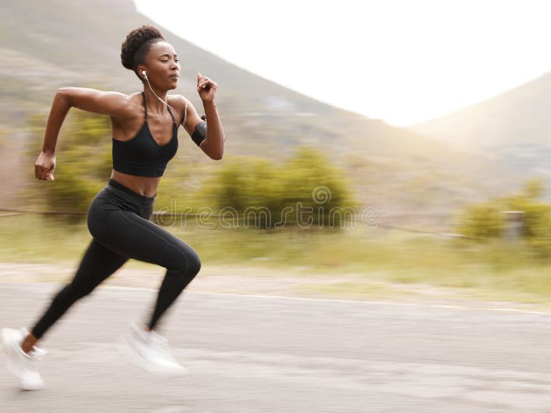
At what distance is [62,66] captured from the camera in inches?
2992

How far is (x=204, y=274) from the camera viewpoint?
335 inches

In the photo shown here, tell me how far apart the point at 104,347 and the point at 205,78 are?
2200 millimetres

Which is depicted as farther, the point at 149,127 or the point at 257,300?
the point at 257,300

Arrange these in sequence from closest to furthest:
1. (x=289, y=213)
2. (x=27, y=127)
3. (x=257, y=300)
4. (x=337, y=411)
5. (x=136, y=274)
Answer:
(x=337, y=411) < (x=257, y=300) < (x=136, y=274) < (x=289, y=213) < (x=27, y=127)

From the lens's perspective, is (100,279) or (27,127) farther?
(27,127)

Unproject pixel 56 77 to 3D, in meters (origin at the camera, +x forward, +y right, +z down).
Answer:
(62.29, -17.72, -10.44)

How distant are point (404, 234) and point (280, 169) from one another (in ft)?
6.35

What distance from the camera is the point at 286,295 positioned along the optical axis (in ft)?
23.5

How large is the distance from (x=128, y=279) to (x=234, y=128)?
20036 millimetres

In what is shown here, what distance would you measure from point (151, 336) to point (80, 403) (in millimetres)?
480

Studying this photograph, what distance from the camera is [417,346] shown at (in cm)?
494

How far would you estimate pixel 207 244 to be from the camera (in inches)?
392

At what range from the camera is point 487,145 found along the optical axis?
69496 mm

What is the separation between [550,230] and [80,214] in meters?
6.37

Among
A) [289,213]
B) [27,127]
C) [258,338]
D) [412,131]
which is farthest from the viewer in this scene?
[412,131]

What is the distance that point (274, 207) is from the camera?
10078mm

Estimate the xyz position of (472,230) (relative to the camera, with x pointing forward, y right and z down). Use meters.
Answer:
(9.61, 2.46, 0.29)

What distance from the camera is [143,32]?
375cm

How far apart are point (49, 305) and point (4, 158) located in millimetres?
9453

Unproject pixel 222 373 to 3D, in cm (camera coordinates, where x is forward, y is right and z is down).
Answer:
(438, -30, 95)

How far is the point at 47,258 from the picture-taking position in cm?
946
